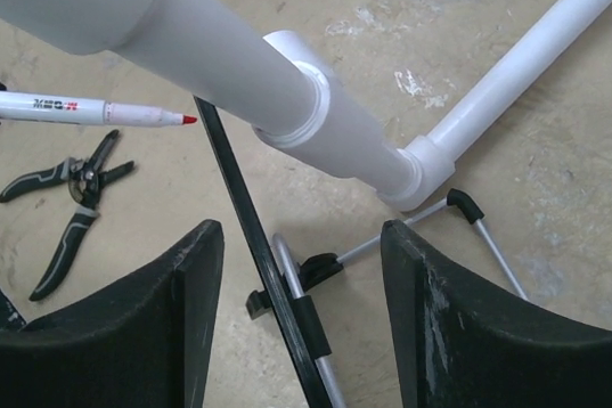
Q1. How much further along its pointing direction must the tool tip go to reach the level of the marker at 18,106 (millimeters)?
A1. The along-axis distance from the fingertips to the marker at 18,106 works out to 57 millimeters.

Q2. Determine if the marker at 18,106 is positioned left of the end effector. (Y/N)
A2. Y

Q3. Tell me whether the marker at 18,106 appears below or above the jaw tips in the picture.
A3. In the picture, the marker at 18,106 is above the jaw tips.

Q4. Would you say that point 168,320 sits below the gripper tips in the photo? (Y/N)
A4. Y.

